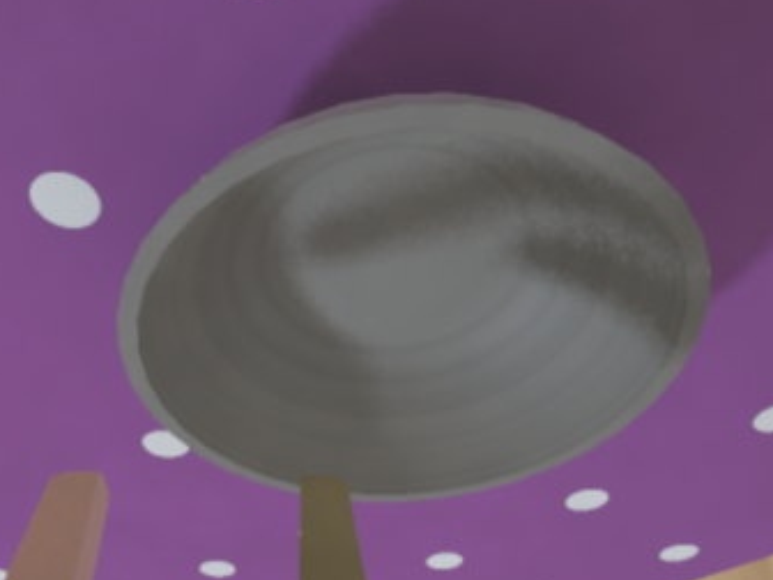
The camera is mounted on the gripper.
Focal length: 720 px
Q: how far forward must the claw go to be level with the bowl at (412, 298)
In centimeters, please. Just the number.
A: 4.1
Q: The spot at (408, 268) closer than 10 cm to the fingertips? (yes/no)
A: Yes.
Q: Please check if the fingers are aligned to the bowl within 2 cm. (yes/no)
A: No.
